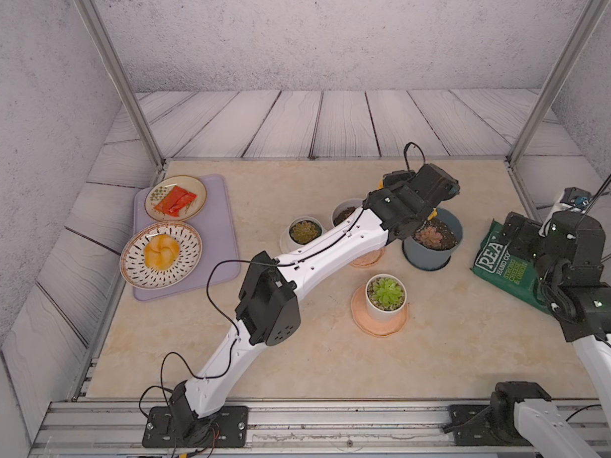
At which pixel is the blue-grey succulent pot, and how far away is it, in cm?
(432, 246), 91.3 cm
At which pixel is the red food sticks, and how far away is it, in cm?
(175, 199), 109.8 cm
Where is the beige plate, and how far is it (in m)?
(159, 189), 1.127 m
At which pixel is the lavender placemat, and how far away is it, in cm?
(218, 263), 55.6 cm
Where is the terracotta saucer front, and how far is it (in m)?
(368, 325), 0.878 m
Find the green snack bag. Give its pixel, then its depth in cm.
(493, 260), 96.1 cm
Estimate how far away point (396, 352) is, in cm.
84.7
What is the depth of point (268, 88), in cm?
107.5
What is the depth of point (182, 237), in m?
1.028
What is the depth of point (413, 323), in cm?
88.3
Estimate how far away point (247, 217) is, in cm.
109.1
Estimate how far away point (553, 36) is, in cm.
95.9
